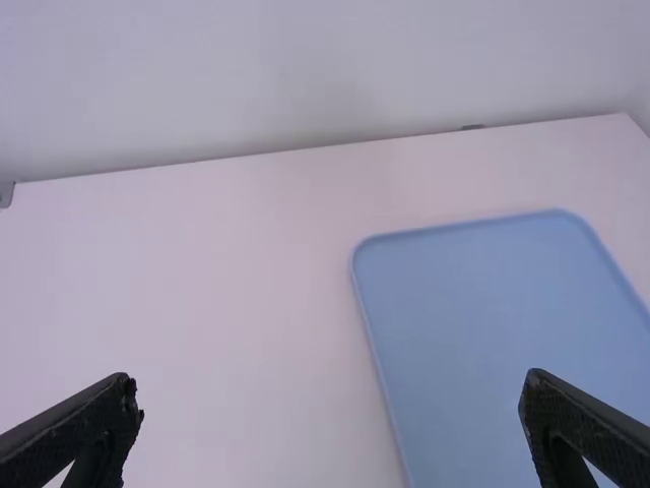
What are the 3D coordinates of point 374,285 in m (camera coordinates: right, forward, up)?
(0.046, 0.383, -0.035)

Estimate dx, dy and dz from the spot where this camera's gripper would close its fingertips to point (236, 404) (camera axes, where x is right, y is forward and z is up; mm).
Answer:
(-73, 224, -90)

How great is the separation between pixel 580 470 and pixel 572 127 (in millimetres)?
571

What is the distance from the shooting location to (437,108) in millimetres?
490

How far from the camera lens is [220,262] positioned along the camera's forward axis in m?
0.386

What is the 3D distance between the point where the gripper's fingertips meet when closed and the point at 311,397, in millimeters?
247

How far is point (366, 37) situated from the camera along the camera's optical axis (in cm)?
39.1

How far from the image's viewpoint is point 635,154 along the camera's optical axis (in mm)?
513

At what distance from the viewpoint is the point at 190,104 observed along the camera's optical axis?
0.410 metres

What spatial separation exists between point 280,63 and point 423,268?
248mm

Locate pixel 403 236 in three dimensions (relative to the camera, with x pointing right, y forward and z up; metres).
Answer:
(0.080, 0.413, 0.013)

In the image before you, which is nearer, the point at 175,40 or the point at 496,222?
the point at 175,40

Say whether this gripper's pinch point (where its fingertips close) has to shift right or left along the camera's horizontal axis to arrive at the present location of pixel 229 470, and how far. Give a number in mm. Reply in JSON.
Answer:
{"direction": "left", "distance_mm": 73}

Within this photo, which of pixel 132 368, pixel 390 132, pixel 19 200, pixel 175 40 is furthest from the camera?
pixel 390 132

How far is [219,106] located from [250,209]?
4.50 inches

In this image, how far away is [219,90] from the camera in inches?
15.95

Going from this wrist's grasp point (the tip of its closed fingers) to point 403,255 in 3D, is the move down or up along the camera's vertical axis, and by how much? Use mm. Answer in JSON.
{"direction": "up", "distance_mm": 28}

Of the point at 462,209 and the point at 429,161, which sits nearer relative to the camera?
the point at 462,209

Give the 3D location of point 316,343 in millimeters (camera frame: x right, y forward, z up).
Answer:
(-9, 350, -83)

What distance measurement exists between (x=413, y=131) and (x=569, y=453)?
0.478m

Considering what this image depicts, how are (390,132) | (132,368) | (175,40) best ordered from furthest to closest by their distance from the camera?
1. (390,132)
2. (175,40)
3. (132,368)

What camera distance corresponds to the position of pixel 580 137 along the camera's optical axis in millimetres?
523

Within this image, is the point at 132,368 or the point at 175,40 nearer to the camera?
the point at 132,368

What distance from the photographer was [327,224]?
41.8 cm

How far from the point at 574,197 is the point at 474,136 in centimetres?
13.8

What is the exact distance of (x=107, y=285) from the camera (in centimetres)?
36.5

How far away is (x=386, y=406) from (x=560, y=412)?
265 millimetres
